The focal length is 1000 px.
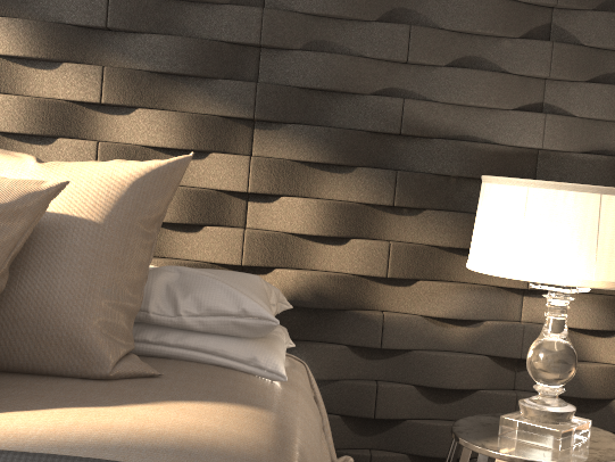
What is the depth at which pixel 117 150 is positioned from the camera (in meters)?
2.75

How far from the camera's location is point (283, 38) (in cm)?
273

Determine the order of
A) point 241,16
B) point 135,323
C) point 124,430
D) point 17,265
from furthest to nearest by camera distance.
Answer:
point 241,16, point 135,323, point 17,265, point 124,430

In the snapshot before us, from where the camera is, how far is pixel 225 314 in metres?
2.32

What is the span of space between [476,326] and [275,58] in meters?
0.93

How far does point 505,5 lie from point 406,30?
28 centimetres

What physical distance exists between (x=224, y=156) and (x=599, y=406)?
1284 mm

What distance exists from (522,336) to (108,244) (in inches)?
48.6

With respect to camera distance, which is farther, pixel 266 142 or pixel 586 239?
pixel 266 142

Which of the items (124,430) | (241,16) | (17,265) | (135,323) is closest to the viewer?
(124,430)

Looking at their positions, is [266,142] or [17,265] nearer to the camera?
[17,265]

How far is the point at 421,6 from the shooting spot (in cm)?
276

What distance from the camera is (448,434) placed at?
279 cm

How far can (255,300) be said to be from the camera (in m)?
2.35

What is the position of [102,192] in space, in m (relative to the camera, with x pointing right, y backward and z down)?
(-0.42, -2.16, -0.08)

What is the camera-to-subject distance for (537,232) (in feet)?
7.20

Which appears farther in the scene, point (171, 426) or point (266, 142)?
point (266, 142)

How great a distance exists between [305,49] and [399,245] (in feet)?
1.94

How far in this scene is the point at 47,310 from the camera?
6.67 ft

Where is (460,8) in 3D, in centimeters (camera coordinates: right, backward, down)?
(42, -272, -61)

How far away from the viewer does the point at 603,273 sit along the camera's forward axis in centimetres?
216

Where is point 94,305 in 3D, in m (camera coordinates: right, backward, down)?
(-0.42, -2.07, 0.15)

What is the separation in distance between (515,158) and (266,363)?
3.17ft
